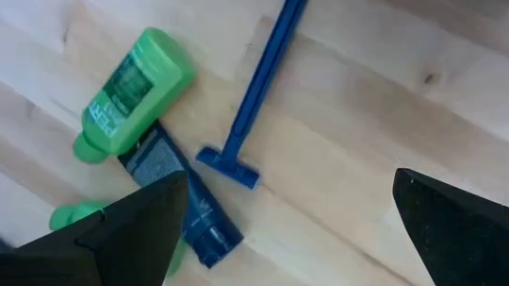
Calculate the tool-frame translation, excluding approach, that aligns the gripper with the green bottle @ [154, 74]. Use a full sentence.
The sideways and vertical offset from the gripper's axis to the green bottle @ [154, 74] is 7.3 centimeters to the left and 2.8 centimeters up.
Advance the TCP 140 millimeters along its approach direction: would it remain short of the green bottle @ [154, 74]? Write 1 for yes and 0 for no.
0
